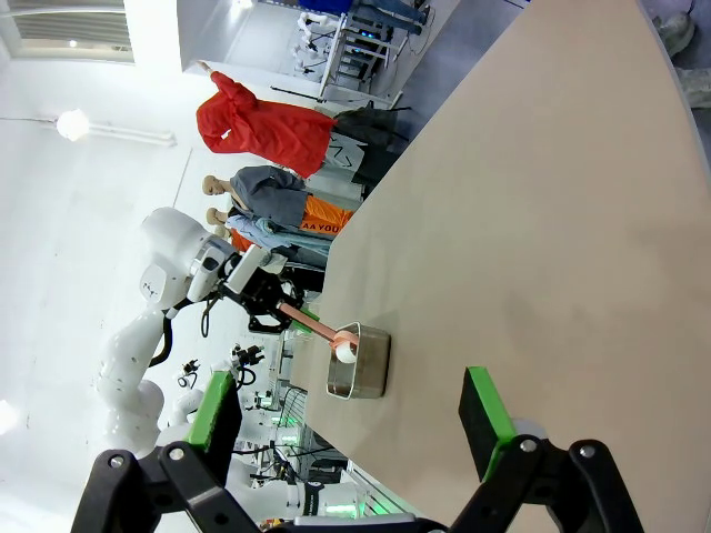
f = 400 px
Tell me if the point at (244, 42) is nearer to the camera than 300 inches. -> Yes.
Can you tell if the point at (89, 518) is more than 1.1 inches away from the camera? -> Yes.
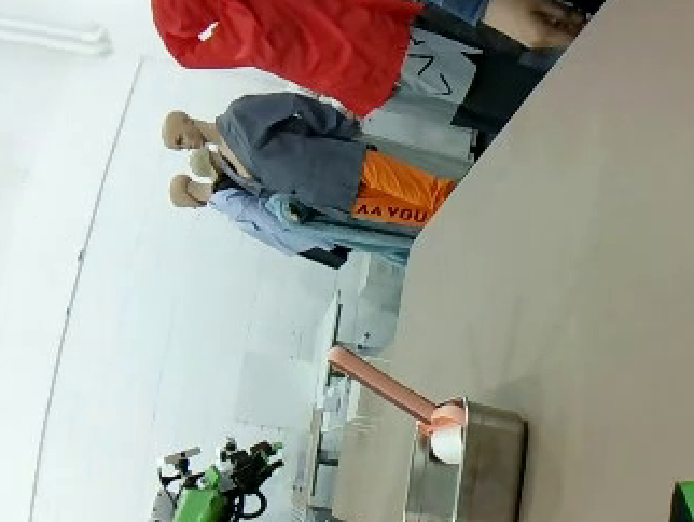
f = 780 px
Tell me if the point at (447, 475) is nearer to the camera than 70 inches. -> Yes.
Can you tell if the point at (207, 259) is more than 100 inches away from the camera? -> Yes.
